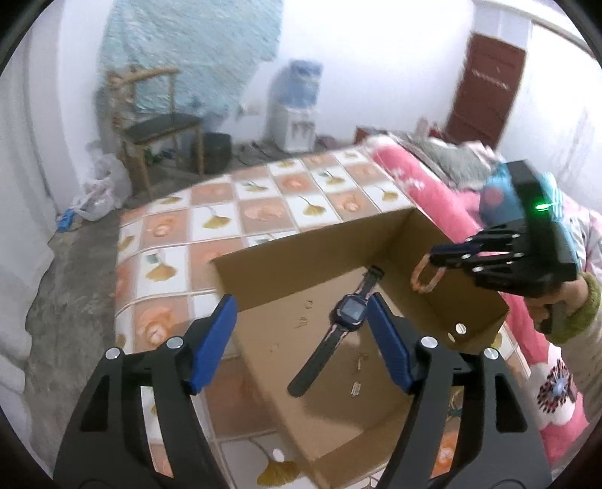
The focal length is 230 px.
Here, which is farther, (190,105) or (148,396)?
(190,105)

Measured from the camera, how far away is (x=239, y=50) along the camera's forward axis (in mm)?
1164

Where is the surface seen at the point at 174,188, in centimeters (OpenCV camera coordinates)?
(-76.2, -30.2, 119.6)

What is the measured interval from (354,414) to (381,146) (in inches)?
28.64

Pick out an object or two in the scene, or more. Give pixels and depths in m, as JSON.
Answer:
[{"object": "wristwatch", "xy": [344, 318], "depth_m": 0.280}, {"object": "tile-patterned bench", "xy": [226, 214], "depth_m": 0.414}, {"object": "cardboard box", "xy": [398, 225], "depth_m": 0.331}]

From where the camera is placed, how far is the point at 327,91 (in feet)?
5.333

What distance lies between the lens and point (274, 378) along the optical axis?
0.227m

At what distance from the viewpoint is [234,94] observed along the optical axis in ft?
4.609

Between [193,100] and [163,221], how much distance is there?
4.706ft

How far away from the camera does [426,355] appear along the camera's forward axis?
0.064 metres

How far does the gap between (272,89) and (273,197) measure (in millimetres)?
1471

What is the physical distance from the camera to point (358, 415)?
0.664 ft

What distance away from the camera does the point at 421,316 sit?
1.016 ft

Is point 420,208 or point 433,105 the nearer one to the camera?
point 420,208

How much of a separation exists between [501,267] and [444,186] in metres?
0.529

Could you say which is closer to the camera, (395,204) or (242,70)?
(395,204)

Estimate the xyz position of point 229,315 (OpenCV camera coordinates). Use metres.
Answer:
(-0.034, 0.035, 0.100)

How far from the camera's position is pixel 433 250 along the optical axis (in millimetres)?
241
